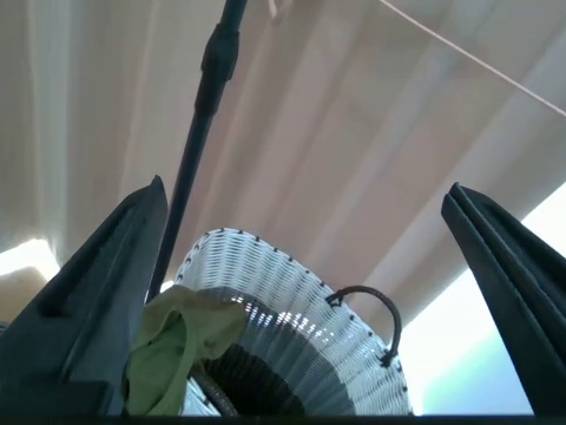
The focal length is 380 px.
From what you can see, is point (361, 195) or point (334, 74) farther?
point (361, 195)

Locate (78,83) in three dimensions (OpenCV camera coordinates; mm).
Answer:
(-352, -223, 651)

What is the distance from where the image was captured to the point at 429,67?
668 millimetres

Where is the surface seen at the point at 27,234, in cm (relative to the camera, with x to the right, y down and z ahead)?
(-63.6, 5.5, 94.0)

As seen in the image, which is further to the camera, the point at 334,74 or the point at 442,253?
the point at 442,253

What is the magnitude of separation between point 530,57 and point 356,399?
0.679m

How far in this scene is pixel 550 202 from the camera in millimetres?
850

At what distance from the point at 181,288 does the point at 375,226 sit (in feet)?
1.754

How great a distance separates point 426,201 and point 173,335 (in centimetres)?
64.1

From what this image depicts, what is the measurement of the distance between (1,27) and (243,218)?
1.862 ft

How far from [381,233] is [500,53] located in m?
0.453

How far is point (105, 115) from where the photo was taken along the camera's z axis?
2.389ft

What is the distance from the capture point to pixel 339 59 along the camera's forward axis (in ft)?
2.182

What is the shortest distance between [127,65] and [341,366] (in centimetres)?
67.8

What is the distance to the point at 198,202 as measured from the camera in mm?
867

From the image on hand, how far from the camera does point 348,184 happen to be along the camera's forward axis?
84.5 centimetres

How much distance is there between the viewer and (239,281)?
31.24 inches

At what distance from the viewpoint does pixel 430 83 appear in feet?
2.252

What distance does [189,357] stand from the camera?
40.6cm

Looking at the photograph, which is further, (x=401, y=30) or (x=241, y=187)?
(x=241, y=187)

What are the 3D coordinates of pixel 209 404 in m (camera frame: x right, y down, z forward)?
(-0.085, 0.223, 0.441)
